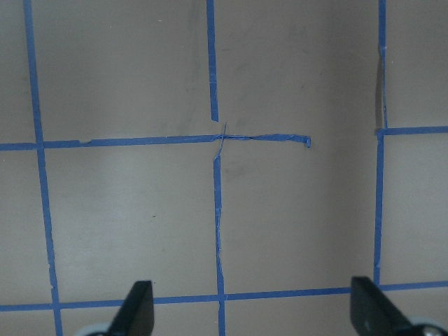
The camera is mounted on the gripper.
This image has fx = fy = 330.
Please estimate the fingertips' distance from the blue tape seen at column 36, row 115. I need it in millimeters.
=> 411mm
